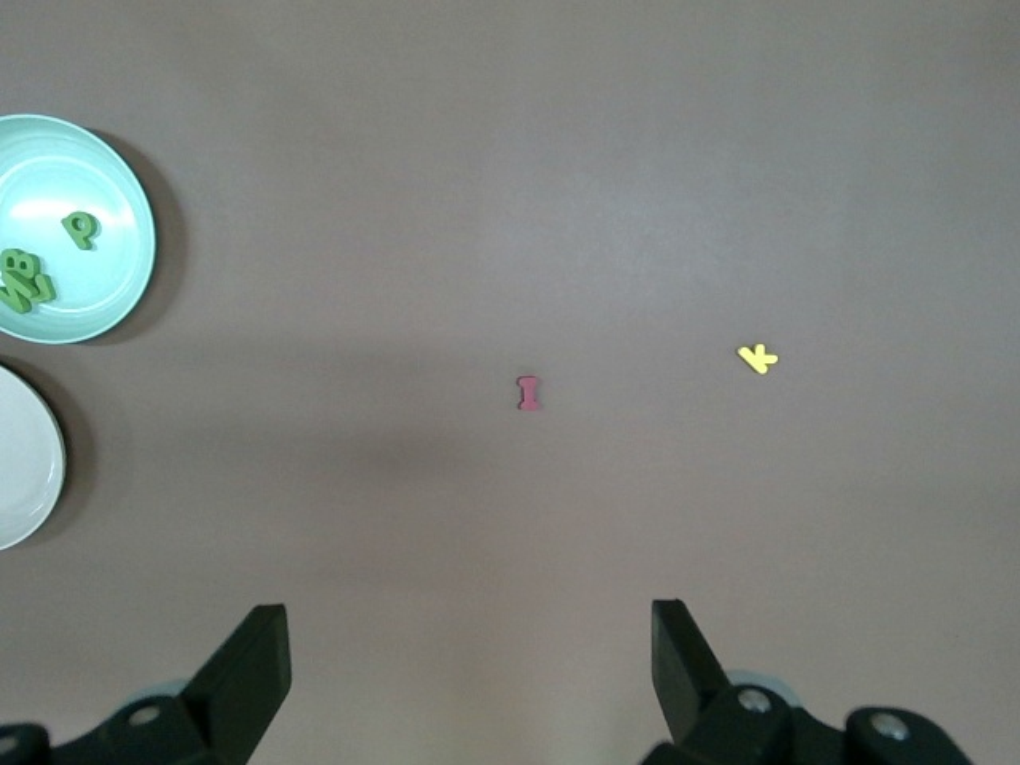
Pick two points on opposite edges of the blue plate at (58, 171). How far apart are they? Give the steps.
Actual size ≈ 18.7 cm
Edges: (78, 128), (78, 340)
Apparent size = 340 - 128 = 212 px
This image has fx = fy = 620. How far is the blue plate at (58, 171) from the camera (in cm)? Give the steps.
Distance from the camera = focal length · actual size / apparent size = 620 · 18.7 / 212 = 54.7 cm
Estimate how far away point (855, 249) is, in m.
0.572
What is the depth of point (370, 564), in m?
0.623
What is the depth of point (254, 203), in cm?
56.5
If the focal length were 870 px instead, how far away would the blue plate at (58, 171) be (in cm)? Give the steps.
Distance from the camera = focal length · actual size / apparent size = 870 · 18.7 / 212 = 76.7 cm
